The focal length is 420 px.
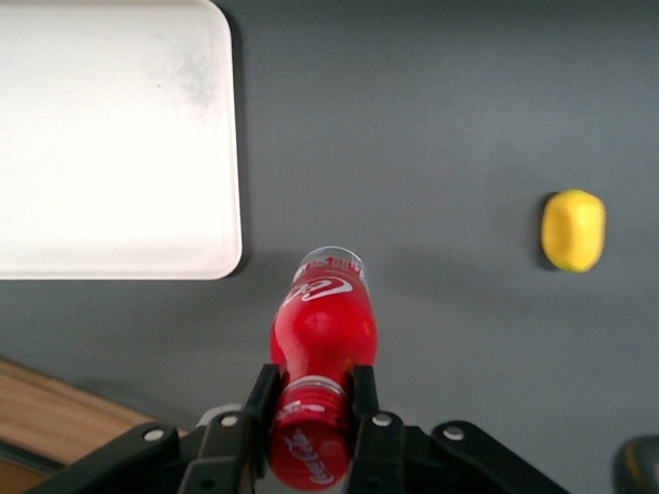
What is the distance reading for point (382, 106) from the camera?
0.401 m

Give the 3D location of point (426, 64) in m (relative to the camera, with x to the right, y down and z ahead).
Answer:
(0.093, -0.175, 0.392)

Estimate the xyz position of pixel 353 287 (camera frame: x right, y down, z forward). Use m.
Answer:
(0.012, 0.020, 0.204)

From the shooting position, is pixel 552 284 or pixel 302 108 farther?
pixel 552 284

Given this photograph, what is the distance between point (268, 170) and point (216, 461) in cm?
35.3

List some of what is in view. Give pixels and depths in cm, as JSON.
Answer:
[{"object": "bottle", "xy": [323, 327], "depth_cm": 17.1}, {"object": "tray", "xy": [106, 139], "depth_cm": 41.1}]

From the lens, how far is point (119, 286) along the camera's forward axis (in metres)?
0.446

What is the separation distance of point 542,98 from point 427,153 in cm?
12.3

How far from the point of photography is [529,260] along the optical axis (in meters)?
0.435

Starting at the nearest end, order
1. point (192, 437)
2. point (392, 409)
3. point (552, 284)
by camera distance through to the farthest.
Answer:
point (192, 437) → point (552, 284) → point (392, 409)

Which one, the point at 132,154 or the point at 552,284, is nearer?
the point at 132,154

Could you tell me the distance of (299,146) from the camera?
0.411m

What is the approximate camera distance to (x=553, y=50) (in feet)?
1.272

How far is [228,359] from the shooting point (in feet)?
1.526

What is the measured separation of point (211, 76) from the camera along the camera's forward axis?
0.396 metres

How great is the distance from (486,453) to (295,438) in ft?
0.175

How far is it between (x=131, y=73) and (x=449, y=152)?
1.043 feet

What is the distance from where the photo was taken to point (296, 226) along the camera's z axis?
0.429 m
